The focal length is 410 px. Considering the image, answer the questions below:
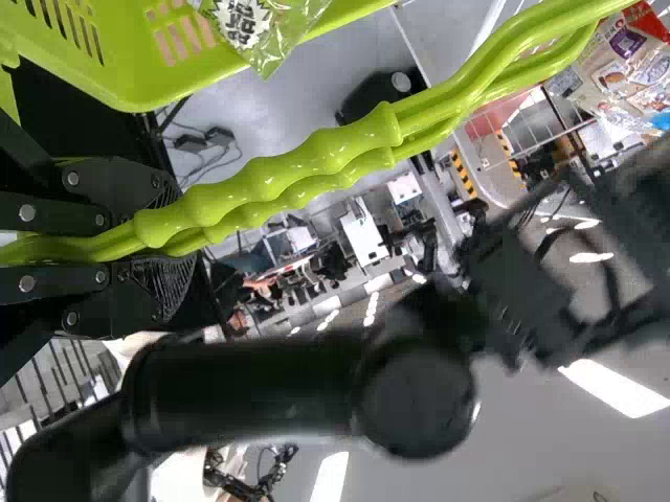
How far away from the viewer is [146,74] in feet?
1.19

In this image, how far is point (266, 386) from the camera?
277 millimetres

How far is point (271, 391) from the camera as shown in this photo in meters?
0.28

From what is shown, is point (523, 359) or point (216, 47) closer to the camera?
point (523, 359)

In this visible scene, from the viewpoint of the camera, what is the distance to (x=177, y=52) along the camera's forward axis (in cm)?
36.8

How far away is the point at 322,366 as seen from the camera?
0.27m

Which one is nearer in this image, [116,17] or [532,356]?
[532,356]

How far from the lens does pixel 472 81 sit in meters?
0.12

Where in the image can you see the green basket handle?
(315,168)

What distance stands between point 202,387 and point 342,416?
0.10 m

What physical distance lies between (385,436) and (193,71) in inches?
13.38

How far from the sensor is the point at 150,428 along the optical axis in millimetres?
289

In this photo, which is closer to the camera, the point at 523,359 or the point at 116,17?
the point at 523,359

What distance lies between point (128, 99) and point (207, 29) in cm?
9.4

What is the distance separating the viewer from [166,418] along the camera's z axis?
0.29 m

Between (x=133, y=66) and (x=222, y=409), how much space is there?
0.29 m

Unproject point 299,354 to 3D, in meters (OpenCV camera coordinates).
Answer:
(-0.023, 0.073, 0.281)

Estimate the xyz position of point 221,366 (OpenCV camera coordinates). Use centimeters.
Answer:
(-8.0, 8.5, 29.0)
